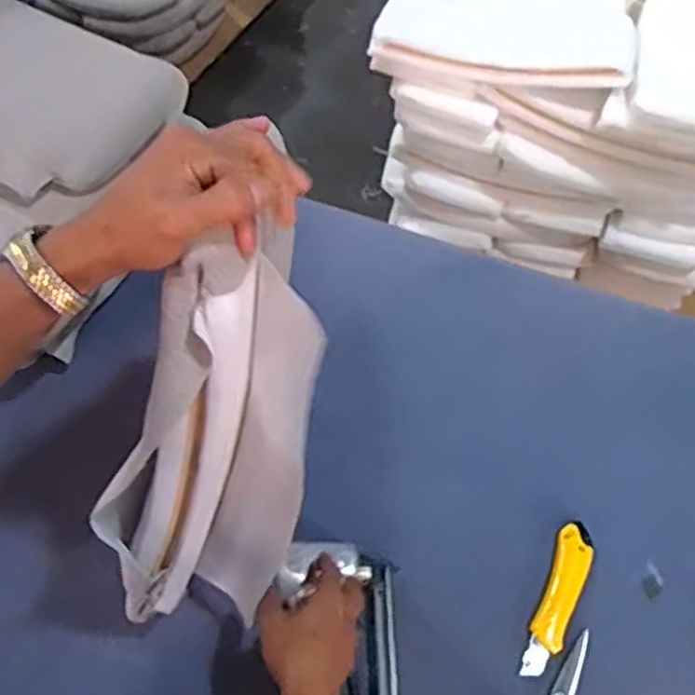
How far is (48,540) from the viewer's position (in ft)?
2.477

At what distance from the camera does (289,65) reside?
8.015 ft

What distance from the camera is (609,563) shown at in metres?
0.807

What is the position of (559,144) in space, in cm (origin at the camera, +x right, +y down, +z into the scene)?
(39.6, -37.8, 138.3)

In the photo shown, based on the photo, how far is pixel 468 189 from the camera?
5.052 ft

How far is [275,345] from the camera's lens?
1.645 ft

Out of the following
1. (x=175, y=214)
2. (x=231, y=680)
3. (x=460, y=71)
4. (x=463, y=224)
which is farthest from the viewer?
(x=463, y=224)

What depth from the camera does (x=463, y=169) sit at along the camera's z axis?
4.934ft

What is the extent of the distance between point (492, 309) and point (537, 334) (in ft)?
0.217

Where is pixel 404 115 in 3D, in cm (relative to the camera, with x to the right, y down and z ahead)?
(11.2, -45.4, 145.3)

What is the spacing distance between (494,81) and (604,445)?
29.26 inches

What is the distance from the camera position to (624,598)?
782mm

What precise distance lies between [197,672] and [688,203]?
4.010 ft

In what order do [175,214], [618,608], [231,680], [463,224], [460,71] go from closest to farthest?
[175,214] < [231,680] < [618,608] < [460,71] < [463,224]

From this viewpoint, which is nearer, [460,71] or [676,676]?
[676,676]

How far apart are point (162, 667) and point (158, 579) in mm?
143

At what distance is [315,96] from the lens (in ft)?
7.774

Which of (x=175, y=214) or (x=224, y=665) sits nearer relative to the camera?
(x=175, y=214)

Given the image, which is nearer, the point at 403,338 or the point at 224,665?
the point at 224,665

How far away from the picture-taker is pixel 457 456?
34.42 inches

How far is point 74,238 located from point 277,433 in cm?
20.2

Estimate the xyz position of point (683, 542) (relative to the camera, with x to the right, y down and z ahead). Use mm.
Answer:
(371, 216, 820)

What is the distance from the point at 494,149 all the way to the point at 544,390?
0.672 m
